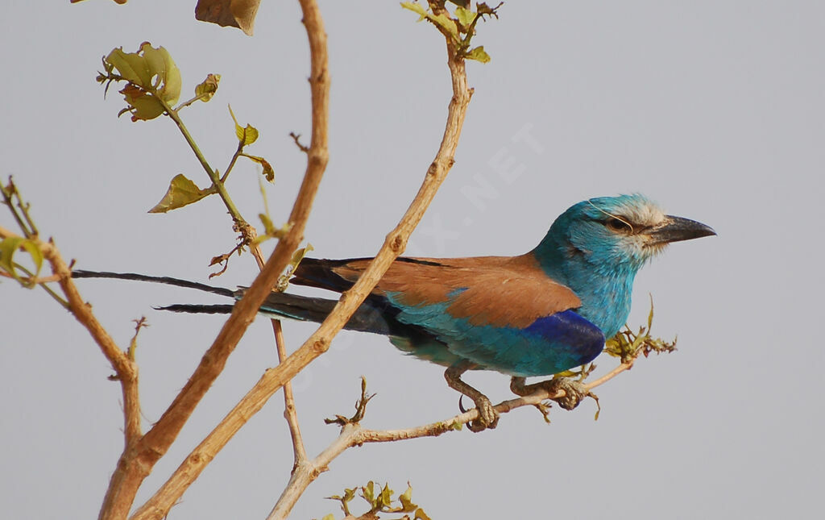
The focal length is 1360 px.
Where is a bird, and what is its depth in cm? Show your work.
Pixel: (493, 297)
Opposite edges: (77, 277), (711, 233)
Size in the image = √((711 - 77)² + (277 - 233)²) = 636 px
True size ≈ 34.5 cm
Depth = focal length · true size / size in the image = 1360 · 34.5 / 636 = 73.8 cm
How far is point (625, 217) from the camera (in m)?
0.776
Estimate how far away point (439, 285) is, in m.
0.730
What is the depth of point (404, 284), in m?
0.722
